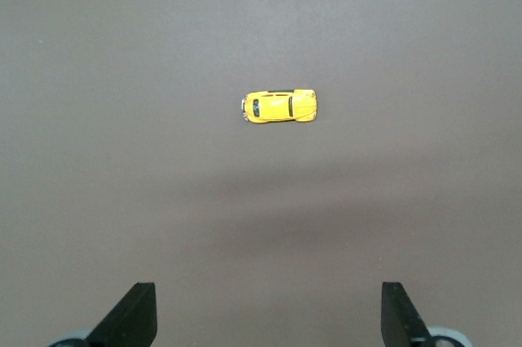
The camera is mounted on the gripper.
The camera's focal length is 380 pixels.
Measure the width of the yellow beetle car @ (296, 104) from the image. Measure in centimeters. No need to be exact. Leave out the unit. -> 4
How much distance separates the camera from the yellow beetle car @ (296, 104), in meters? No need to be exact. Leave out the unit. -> 0.56
